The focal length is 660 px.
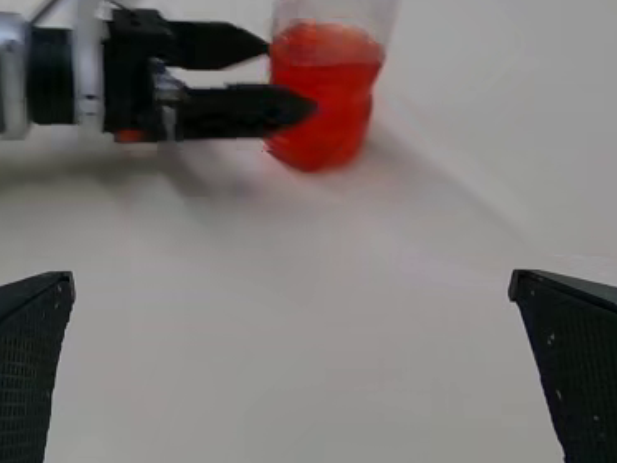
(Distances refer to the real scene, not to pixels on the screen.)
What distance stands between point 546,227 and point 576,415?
0.291 meters

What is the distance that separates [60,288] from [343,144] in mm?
287

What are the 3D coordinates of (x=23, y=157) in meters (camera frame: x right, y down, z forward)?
(-0.158, -0.041, 0.345)

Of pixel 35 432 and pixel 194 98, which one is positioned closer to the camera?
pixel 35 432

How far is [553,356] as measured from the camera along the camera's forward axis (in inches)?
3.79

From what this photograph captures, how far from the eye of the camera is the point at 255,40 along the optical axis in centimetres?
37.5

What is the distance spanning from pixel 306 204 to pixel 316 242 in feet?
0.101

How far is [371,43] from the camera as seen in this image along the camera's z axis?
0.332 m

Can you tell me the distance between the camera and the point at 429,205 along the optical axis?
1.206 feet

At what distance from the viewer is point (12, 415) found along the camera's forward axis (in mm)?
73

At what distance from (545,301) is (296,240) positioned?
0.767ft

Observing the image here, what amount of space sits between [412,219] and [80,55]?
0.188 metres

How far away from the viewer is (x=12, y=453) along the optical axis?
7.3 centimetres

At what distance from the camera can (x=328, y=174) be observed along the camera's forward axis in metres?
0.377

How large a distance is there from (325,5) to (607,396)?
268 mm

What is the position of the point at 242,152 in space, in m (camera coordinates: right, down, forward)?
(-0.039, -0.046, 0.380)

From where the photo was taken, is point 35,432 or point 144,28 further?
point 144,28

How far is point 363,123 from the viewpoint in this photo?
0.369 m

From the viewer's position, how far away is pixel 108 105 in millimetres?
299

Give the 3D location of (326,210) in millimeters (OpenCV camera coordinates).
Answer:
(9, -11, 351)
